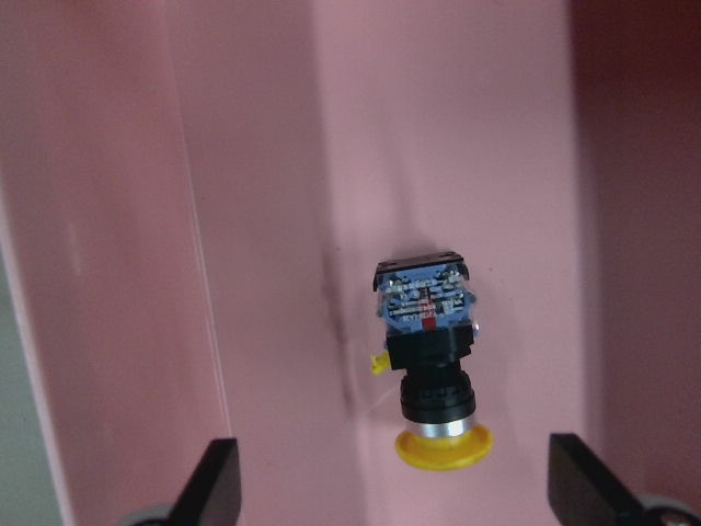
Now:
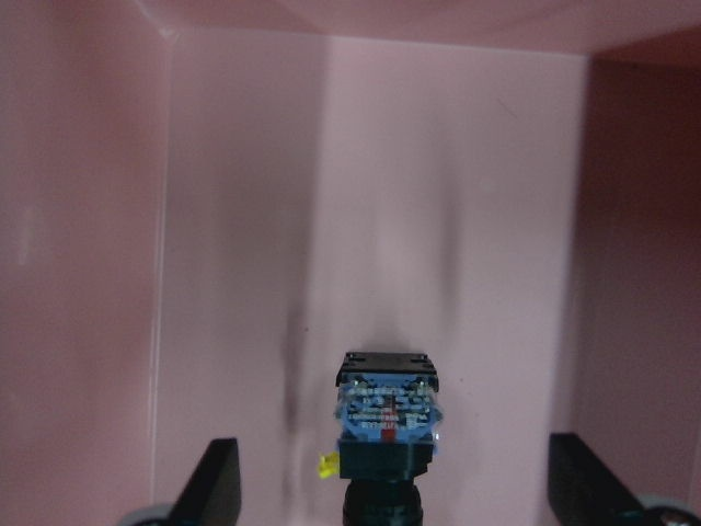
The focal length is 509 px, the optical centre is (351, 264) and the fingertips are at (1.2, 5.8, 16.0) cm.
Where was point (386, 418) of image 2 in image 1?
[424, 308]
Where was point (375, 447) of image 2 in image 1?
[418, 337]
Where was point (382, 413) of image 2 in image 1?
[420, 304]
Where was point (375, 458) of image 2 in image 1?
[420, 346]
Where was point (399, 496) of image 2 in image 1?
[449, 378]
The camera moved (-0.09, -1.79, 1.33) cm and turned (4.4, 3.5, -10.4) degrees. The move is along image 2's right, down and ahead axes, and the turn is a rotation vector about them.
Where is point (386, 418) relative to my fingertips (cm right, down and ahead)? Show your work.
Match in image 1: (424, 308)
Lens distortion: small
Without the rotation = (424, 308) rotated by (-4.4, -3.5, 10.4) degrees = (381, 357)
Parallax in y = 357 - 418 = -61 px
Pixels from centre = 357 - 264 = 93 px
Depth = (focal length × move down - pixels from centre × move ahead) / parallax = (509 × (-1.79) - 93 × 1.33) / (-61) = (-911.11 - 123.69) / (-61) = -1034.8 / (-61) = 17.0 cm
Right of the camera = (x - centre x) × depth / focal length = (386 - 351) × 17.0 / 509 = 1.2 cm
Down from the camera = (y - centre y) × depth / focal length = (418 - 264) × 17.0 / 509 = 5.1 cm
From the fingertips = (right, down, depth) - fingertips = (1.2, 5.1, 17.0) - (1.2, 5.8, 16.0) = (0.0, -0.7, 1.0) cm
Would the fingertips close on that exact spot? maybe
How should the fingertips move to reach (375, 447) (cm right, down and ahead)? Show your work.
Match in image 1: (418, 337)
Lens distortion: small
Without the rotation = (418, 337) rotated by (-4.4, -3.5, 10.4) degrees = (370, 385)
Parallax in y = 385 - 447 = -62 px
Pixels from centre = 385 - 264 = 121 px
Depth = (focal length × move down - pixels from centre × move ahead) / parallax = (509 × (-1.79) - 121 × 1.33) / (-62) = (-911.11 - 160.93) / (-62) = -1072.04 / (-62) = 17.3 cm
Right of the camera = (x - centre x) × depth / focal length = (375 - 351) × 17.3 / 509 = 0.8 cm
Down from the camera = (y - centre y) × depth / focal length = (447 - 264) × 17.3 / 509 = 6.2 cm
From the fingertips = (right, down, depth) - fingertips = (0.8, 6.2, 17.3) - (1.2, 5.8, 16.0) = (-0.4, 0.4, 1.3) cm
Would the fingertips close on that exact spot? maybe
